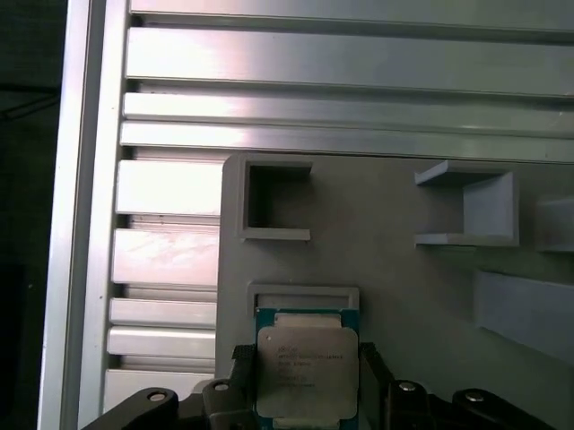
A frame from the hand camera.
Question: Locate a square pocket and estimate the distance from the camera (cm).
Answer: (276, 200), 19.7 cm

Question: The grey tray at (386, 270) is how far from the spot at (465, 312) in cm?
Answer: 4.9 cm.

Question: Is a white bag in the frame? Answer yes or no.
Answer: No.

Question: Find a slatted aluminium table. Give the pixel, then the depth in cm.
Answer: (341, 73), 20.8 cm

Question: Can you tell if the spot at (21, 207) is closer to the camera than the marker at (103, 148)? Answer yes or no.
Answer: No marker visible.

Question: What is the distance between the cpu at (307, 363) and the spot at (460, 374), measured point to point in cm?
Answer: 10.0 cm.

